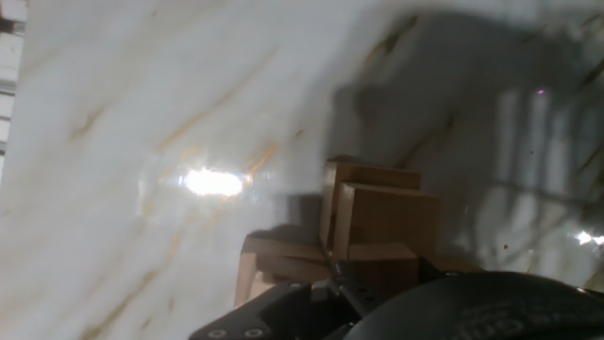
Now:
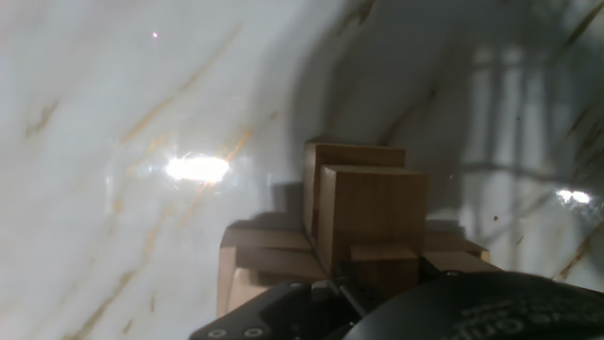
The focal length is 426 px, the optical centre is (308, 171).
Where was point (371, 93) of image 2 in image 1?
[392, 118]
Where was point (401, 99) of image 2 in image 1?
[420, 126]
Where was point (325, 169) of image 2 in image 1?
[344, 186]
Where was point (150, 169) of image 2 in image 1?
[180, 176]
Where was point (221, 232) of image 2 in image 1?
[241, 240]
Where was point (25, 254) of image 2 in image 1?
[59, 247]
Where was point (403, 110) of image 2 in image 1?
[421, 136]
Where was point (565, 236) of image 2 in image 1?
[575, 270]
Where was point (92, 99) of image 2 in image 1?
[134, 108]
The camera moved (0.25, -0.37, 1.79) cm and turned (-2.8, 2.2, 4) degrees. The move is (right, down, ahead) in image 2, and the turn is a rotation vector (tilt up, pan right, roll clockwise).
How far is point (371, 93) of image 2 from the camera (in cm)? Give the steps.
In image 1: (392, 118)
Lens distortion: small
With the camera's turn undone = (392, 118) rotated by (2.8, -2.2, -4) degrees = (371, 92)
Parallax in y = 92 - 93 = -1 px, too small to triangulate
Estimated depth ≈ 32.4 cm
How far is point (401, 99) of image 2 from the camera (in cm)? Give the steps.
In image 1: (420, 126)
Lens distortion: small
With the camera's turn undone = (420, 126) rotated by (2.8, -2.2, -4) degrees = (399, 98)
Parallax in x = 399 - 401 = -2 px, too small to triangulate
Estimated depth ≈ 32.8 cm
